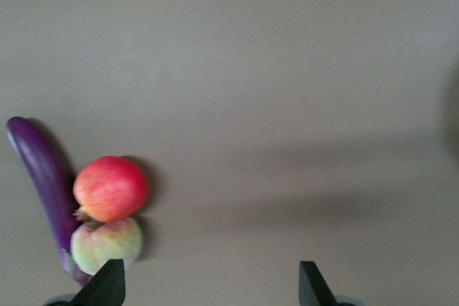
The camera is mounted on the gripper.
Seen from my wrist camera, is the purple eggplant above or below my line, and how far? Answer in a sentence.
In the end effector frame, the vertical misalignment between the approach axis and the purple eggplant is 3.6 cm up.
Along the approach vector, what's the offset from the TCP to the purple eggplant? Answer in a sentence.
For the fingertips to be even with the purple eggplant, the arm must advance 20.3 cm.
left or right of the gripper, the purple eggplant? Answer in a sentence.
In the photo, the purple eggplant is found to the left of the gripper.
Would the peach @ (99, 243) remain out ahead of the end effector after it moves 6.8 cm forward? (yes/no)
Yes.
